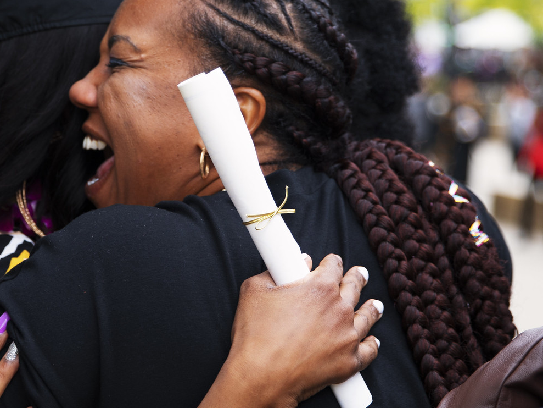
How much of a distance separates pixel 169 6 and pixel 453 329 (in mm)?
852

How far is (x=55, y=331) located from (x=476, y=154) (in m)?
19.5

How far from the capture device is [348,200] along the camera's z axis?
1861 mm

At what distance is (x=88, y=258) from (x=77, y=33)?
0.89 metres

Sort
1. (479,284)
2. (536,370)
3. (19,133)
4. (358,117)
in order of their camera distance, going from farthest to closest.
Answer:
(358,117) > (19,133) > (479,284) > (536,370)

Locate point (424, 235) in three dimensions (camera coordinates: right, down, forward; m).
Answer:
(0.29, 0.06, 1.81)

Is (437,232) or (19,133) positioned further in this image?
(19,133)

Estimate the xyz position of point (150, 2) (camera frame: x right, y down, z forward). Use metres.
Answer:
(-0.25, -0.42, 1.98)

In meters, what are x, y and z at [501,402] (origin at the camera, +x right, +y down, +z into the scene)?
(0.35, 0.30, 1.47)

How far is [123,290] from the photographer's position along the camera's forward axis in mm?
1580

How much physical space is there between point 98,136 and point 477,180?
14945mm

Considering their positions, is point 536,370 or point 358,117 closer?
point 536,370

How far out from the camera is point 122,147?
196 centimetres

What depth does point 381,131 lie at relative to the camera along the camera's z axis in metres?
3.06

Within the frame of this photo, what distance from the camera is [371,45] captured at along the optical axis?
305 cm

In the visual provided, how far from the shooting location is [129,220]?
163 centimetres

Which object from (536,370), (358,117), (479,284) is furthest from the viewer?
(358,117)

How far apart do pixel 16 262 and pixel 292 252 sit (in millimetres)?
681

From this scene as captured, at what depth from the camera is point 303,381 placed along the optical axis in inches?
62.2

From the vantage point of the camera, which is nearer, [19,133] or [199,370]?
[199,370]

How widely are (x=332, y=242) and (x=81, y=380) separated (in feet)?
1.71

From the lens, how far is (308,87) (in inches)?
75.2

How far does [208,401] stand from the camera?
5.10ft
